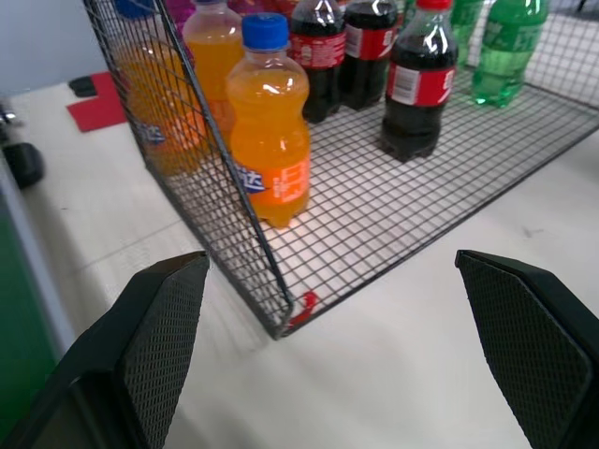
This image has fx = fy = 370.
How far back from the lens is the surface at (66,166)? No need to be exact.

386mm

Depth to the surface at (117,49), please. No need to be exact.

270mm

distance camera the surface at (51,217)
No need to be exact.

330mm

what depth is the surface at (419,121) at
No need to be exact.

337mm

depth from camera for the surface at (339,61)
No need to be exact.

378mm

Which would the camera see as farther away: the surface at (268,354) or the surface at (65,327)?

the surface at (268,354)

how far between the surface at (419,121) and the surface at (117,49)
No need to be exact.

256mm

